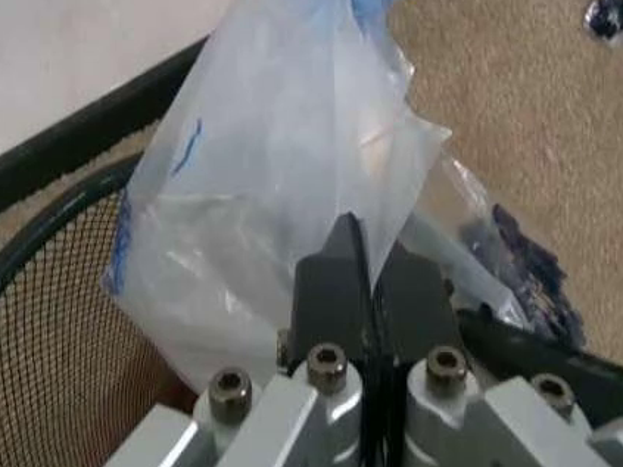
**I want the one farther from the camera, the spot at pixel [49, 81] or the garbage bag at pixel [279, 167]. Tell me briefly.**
Probably the spot at pixel [49, 81].

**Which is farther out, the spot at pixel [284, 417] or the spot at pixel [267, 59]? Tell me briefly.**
The spot at pixel [267, 59], I'd say.

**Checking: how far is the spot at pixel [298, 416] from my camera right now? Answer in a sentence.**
That's 7.6cm.

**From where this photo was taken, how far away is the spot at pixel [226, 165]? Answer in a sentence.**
The depth is 16.0cm.

